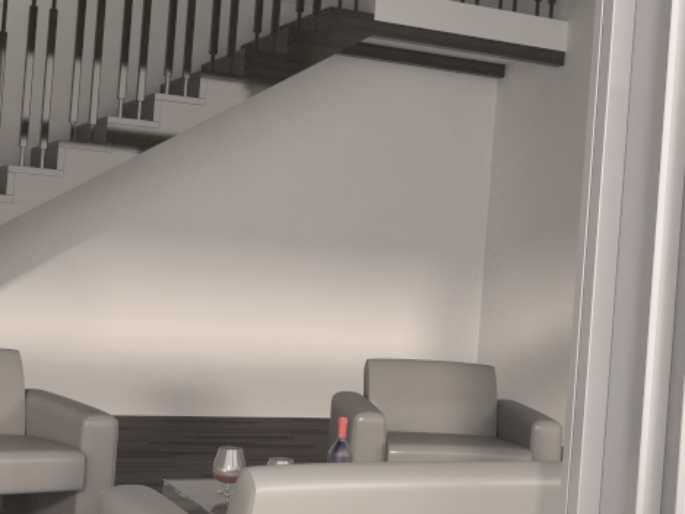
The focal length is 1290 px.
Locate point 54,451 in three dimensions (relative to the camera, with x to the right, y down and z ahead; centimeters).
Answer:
(-104, 71, 481)

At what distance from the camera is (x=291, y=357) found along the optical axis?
952 centimetres

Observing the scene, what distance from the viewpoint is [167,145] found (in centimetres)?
914

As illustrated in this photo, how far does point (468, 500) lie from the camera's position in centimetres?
304

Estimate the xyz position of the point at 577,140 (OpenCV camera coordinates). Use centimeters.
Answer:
(165, -81, 895)

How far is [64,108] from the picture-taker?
887 centimetres

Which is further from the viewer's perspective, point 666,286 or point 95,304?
point 95,304

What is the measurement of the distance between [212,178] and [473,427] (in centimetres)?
368

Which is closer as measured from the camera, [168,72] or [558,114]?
[168,72]

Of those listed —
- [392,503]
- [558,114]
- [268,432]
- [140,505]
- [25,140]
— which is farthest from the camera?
[558,114]

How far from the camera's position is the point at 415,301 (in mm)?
9884

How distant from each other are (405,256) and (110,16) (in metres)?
2.76

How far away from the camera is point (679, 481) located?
2.61 metres

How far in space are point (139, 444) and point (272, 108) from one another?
2806 mm

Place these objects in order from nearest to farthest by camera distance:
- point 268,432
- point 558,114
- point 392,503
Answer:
point 392,503 < point 268,432 < point 558,114

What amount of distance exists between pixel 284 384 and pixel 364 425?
3.99m

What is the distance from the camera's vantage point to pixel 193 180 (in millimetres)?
9215

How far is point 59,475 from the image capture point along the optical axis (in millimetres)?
4791

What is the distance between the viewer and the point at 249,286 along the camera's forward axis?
9.39 m

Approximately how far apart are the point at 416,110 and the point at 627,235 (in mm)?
7260

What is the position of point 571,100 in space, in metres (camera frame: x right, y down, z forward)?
(1.62, -1.11, 9.06)

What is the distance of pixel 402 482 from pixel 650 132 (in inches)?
38.7

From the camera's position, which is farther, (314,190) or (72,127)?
(314,190)
